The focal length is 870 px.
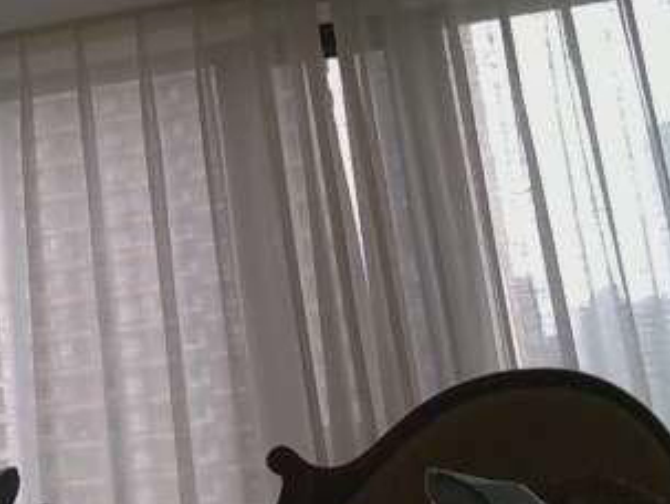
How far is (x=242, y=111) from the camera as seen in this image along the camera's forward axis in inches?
103.08

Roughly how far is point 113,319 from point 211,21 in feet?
3.18

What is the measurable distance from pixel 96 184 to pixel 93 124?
7.56 inches

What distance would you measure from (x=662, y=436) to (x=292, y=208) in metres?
1.16

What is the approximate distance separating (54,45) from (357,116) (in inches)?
38.36

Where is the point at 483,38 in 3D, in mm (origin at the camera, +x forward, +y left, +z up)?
(2686, -424, 627)

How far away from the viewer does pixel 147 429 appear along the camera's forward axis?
2.41 meters

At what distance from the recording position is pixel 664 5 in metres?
2.70

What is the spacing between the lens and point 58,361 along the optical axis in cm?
244.9

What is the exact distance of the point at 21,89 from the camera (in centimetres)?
262.9

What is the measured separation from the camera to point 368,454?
6.074 feet

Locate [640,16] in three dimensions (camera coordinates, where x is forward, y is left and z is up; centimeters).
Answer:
(269.0, -85.8, 67.3)

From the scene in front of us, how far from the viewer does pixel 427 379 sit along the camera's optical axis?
2.45 m

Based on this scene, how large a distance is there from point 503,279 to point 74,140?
4.357ft

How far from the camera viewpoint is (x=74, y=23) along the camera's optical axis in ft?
8.73

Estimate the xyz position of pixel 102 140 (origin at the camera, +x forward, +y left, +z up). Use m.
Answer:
(2.594, 0.708, 0.344)

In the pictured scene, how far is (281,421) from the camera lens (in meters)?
2.42

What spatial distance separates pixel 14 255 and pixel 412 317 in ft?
3.90
